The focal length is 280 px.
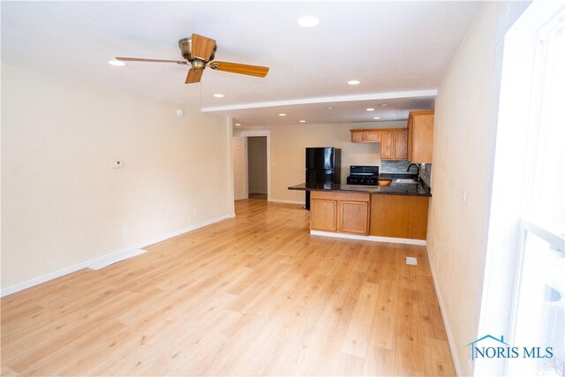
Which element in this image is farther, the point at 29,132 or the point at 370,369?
the point at 29,132

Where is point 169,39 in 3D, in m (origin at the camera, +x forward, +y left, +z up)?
(2.21, 0.91, 1.20)

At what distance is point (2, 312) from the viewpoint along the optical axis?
252 centimetres

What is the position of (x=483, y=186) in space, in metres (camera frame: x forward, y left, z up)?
(1.46, -1.06, 0.01)

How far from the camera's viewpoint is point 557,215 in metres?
1.07

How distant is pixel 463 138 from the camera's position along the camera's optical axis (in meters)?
2.00

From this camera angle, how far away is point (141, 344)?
2072 mm

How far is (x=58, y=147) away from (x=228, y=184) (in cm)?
341

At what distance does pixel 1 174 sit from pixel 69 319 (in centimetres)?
162

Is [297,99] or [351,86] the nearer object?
[351,86]

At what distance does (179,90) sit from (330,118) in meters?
3.64

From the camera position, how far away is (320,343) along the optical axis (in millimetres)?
2074

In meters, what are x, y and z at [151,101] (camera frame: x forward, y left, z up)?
(4.31, 2.05, 1.35)

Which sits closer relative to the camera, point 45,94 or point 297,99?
point 45,94

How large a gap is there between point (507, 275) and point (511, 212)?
0.99 feet

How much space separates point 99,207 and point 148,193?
2.62 feet

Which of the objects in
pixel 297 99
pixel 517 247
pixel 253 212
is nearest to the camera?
pixel 517 247

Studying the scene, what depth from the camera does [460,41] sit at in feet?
7.28

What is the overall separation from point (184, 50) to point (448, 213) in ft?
8.70

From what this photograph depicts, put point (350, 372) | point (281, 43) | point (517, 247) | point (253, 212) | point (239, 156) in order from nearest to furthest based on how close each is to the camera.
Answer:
1. point (517, 247)
2. point (350, 372)
3. point (281, 43)
4. point (253, 212)
5. point (239, 156)

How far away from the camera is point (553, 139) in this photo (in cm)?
112

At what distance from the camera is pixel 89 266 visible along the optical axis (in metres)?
3.53

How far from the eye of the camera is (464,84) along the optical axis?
2049 mm
